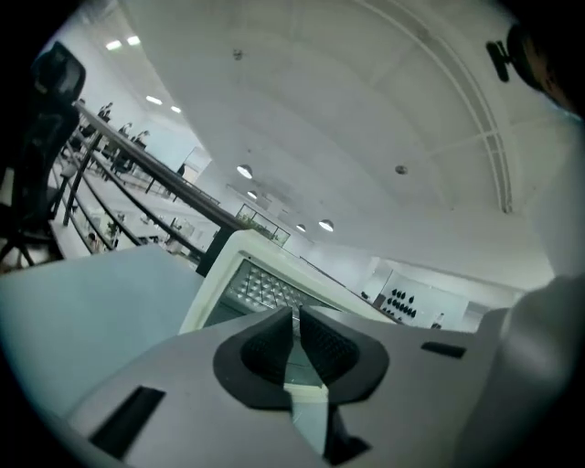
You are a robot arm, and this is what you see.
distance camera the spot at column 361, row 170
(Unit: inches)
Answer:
roughly 111.5in
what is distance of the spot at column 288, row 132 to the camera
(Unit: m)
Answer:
roughly 2.839m
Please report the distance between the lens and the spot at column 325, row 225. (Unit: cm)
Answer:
roughly 414.6cm
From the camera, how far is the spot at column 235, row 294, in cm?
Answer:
roughly 40.0cm
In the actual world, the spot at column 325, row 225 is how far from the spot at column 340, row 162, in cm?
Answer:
roughly 185.5cm
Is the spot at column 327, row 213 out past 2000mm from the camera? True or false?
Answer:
true
